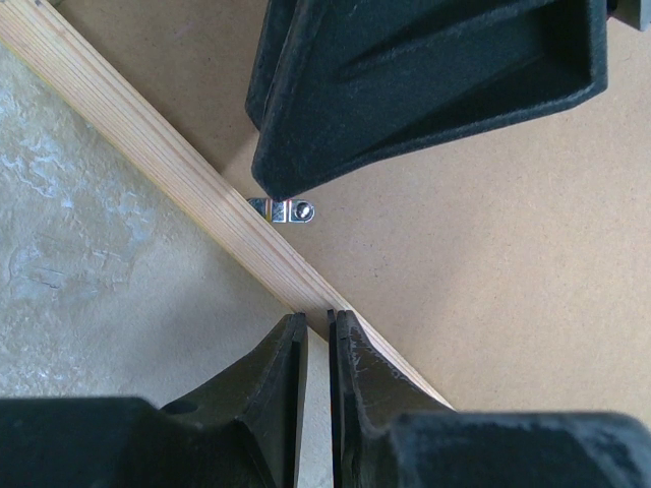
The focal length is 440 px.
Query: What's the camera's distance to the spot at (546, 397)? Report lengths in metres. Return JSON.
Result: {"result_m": 0.212}
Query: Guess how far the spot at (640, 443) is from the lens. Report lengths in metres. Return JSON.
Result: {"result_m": 0.030}
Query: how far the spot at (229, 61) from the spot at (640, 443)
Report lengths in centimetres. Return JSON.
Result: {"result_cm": 13.9}
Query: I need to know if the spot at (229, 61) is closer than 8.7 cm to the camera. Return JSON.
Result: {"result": false}
